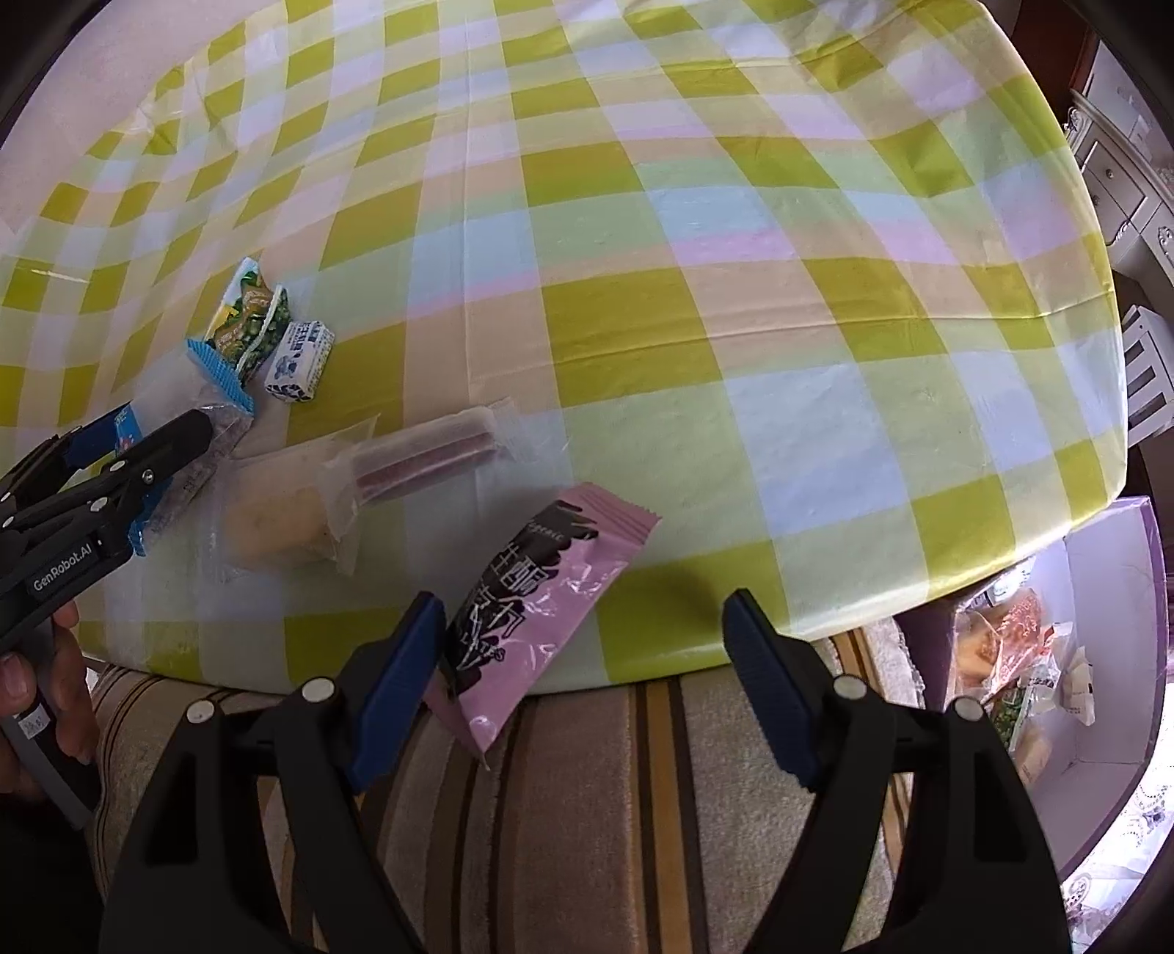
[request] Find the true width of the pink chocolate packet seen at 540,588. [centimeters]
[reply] 2.7 cm
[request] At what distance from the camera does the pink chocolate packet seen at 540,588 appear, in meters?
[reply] 0.104 m
